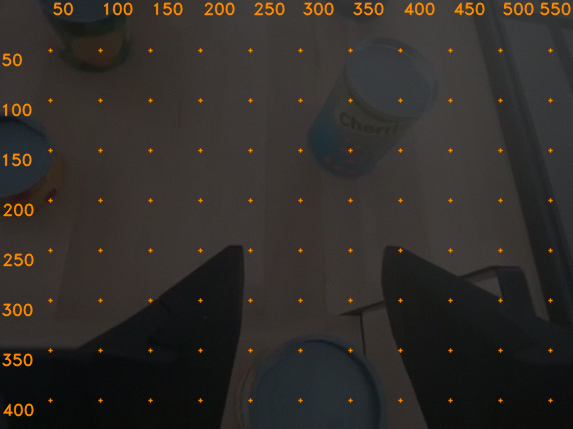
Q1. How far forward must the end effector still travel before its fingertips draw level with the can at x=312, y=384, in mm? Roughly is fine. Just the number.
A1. 54

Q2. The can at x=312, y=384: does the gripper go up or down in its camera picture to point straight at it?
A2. down

